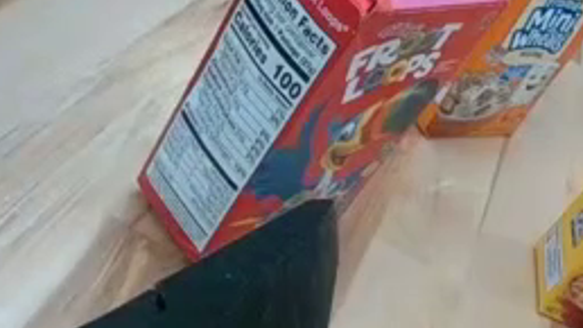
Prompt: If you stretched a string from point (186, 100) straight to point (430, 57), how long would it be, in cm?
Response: Straight line: 8.0 cm.

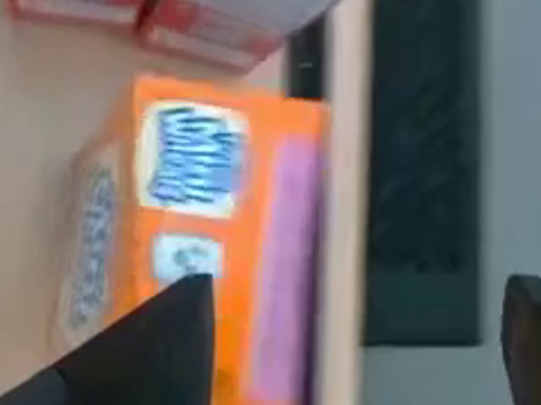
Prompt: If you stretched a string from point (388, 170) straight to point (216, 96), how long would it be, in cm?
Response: Straight line: 53.0 cm.

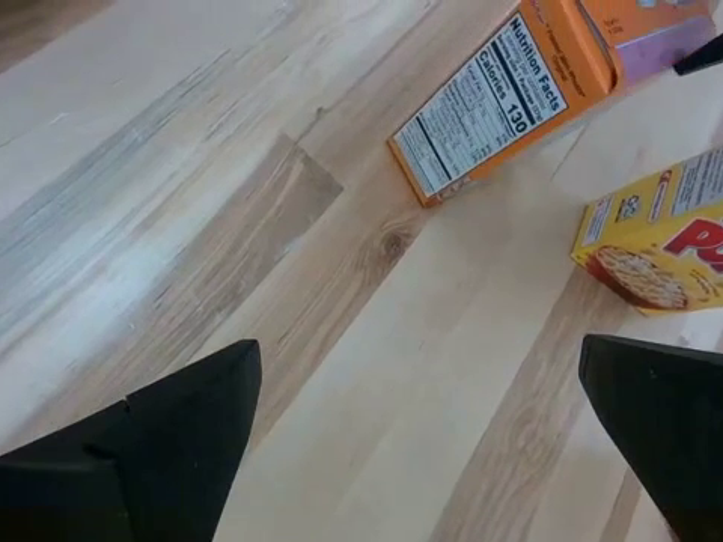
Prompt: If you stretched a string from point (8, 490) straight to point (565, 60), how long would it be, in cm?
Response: Straight line: 17.8 cm.

